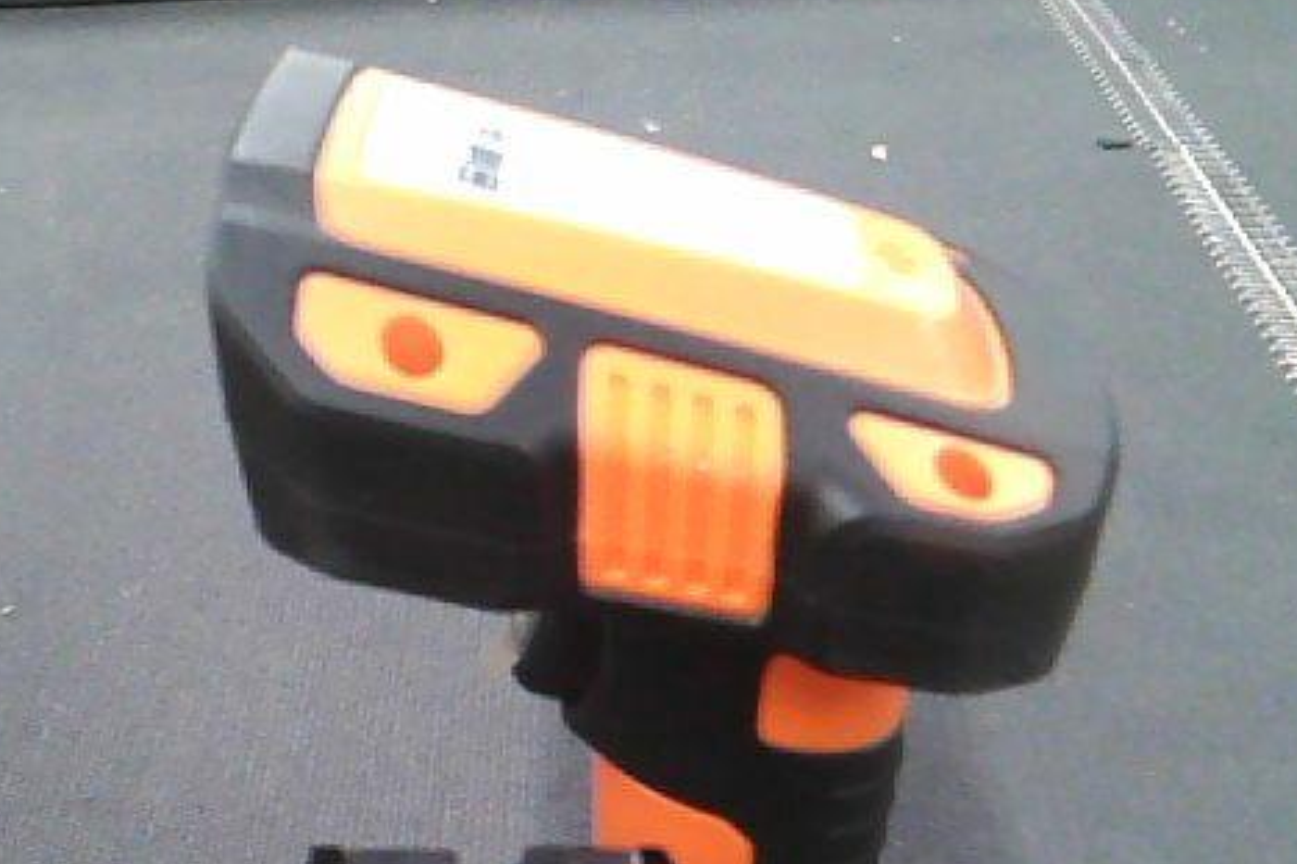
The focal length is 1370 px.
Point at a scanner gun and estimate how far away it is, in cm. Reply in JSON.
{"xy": [673, 376], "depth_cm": 13.9}
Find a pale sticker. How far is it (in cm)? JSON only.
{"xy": [601, 190], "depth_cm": 15.2}
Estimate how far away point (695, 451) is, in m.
0.14
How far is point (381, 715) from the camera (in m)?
0.34
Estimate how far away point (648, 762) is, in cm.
17.8
